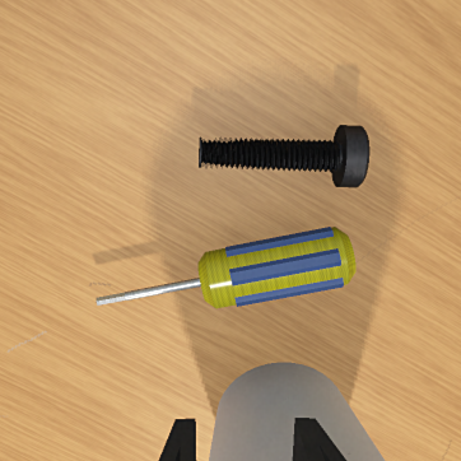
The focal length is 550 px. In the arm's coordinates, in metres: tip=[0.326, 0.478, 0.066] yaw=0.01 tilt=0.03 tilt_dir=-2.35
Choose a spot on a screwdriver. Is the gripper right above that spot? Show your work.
Screwdriver: pixel (265, 270)
Where the gripper would land: (228, 285)
Error right in the picture ≈ 0.012 m
Error up in the picture ≈ 0.005 m
Picture right, in the arm's axes = (cos(yaw), sin(yaw)) = (cos(0.01), sin(0.01)) = (1.000, 0.010)
Picture up, in the arm's axes = (-sin(yaw), cos(yaw)) = (-0.010, 1.000)
Move = error right * picture right + error up * picture up = 0.012 * (1.000, 0.010) + 0.005 * (-0.010, 1.000) = (0.012, 0.005) m
Goal = tip + move = (0.326, 0.478) + (0.012, 0.005) = (0.338, 0.483) m
Length of the move = sqrt(0.012^2 + 0.005^2) = 0.013 m
Lined up (within 0.02 m)? 0.013 < 0.02, so yes
